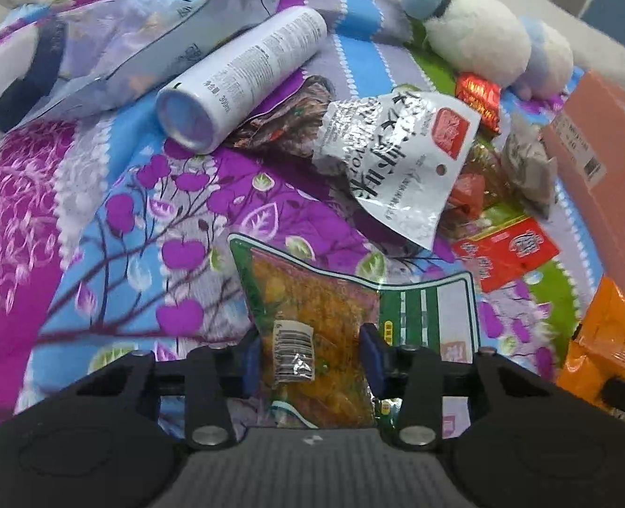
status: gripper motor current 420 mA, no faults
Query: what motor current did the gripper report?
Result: 420 mA
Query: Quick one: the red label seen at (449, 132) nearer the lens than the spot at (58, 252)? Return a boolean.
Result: False
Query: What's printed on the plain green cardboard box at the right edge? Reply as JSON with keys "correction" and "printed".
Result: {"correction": "the box is pinkish-orange, not green, and has a label", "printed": "a barcode"}
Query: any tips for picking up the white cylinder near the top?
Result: Grip it across its round body and close gently, since it could roll on the soft fabric.
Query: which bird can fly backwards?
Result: the hummingbird
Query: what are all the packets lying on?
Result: a colourful patterned fabric
